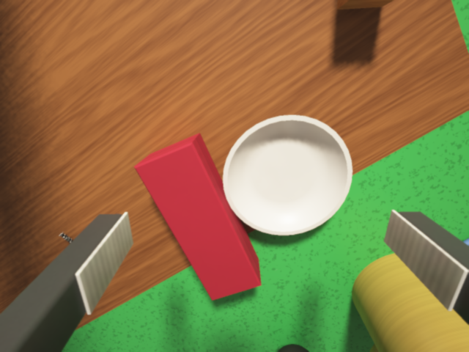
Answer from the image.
Prompt: Along the gripper's pointing direction, would the bowl at pixel (287,174) lie beyond a 6 cm advance?
Response: Yes

Prompt: Along the gripper's pointing direction, would the block at pixel (201,216) lie beyond a 8 cm advance?
Response: No

Prompt: Along the gripper's pointing direction, would the surface at (261,127) lie beyond a 4 cm advance?
Response: Yes

Prompt: Along the gripper's pointing direction, would the surface at (421,291) lie beyond a 8 cm advance?
Response: No

Prompt: Along the gripper's pointing direction, would the surface at (240,309) lie beyond a 6.8 cm advance?
Response: Yes

